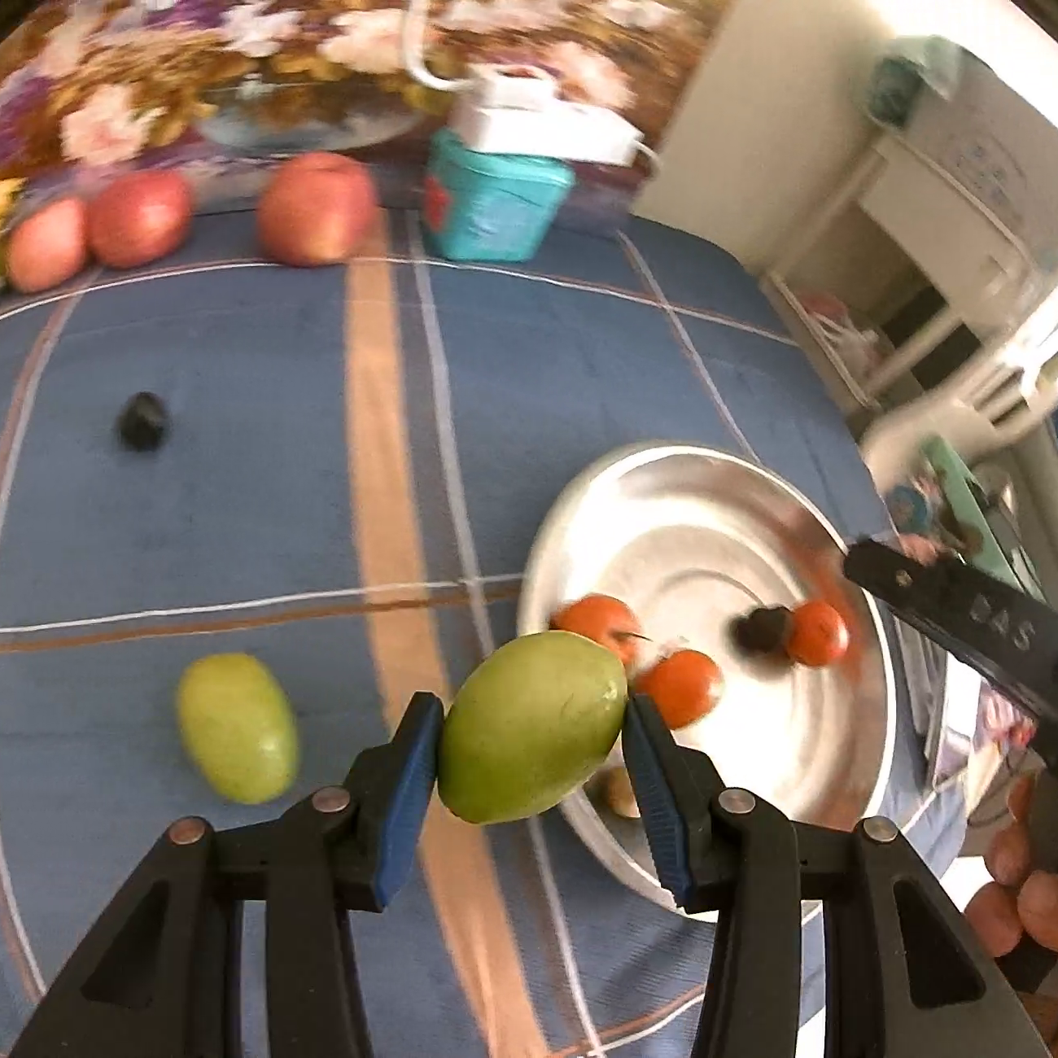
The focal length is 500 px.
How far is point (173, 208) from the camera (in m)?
0.192
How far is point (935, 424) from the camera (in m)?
0.392
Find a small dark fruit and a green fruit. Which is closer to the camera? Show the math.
Small dark fruit: pixel (141, 424), depth ~ 16.7 cm
Green fruit: pixel (534, 721), depth ~ 10.0 cm
Compare the depths: 10.0 < 16.7
Answer: green fruit
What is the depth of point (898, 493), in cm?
37.7
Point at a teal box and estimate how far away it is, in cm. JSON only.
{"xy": [488, 207], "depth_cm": 25.7}
